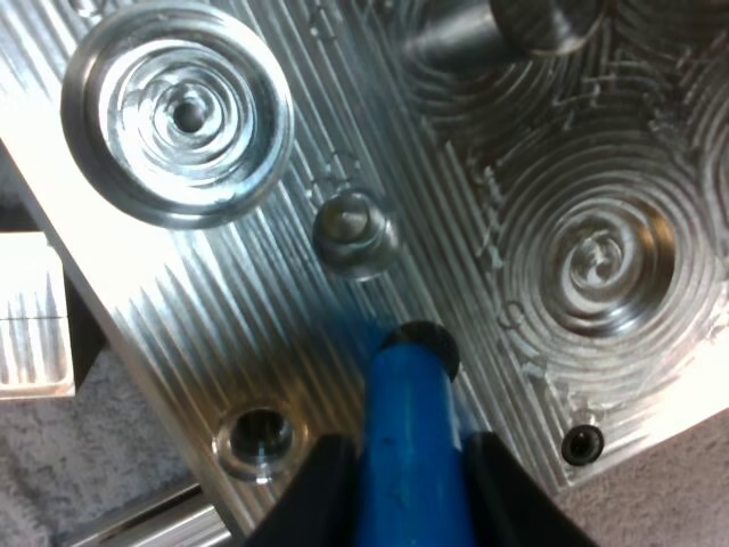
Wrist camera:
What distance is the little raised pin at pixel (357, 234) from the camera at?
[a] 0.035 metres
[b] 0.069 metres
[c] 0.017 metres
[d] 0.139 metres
d
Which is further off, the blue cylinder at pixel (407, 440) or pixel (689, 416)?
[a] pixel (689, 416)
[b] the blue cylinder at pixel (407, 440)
a
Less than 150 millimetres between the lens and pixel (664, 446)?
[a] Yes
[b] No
b
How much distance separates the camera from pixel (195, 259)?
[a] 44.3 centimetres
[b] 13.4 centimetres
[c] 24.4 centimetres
b
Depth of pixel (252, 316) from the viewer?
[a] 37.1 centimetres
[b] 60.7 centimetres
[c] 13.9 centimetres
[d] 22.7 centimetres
c
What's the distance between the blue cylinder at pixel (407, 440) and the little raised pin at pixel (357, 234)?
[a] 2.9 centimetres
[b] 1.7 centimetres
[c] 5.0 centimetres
c
